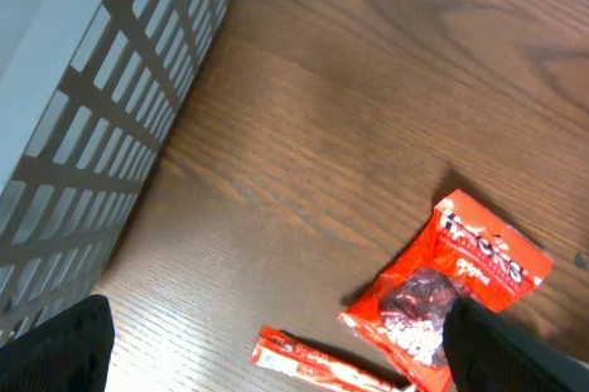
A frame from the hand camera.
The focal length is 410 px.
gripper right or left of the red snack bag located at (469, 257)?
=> left
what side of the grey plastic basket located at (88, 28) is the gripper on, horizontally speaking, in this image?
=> right
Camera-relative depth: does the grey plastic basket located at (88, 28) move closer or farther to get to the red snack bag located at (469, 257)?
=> farther
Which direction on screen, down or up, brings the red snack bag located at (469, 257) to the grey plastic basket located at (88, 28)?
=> up
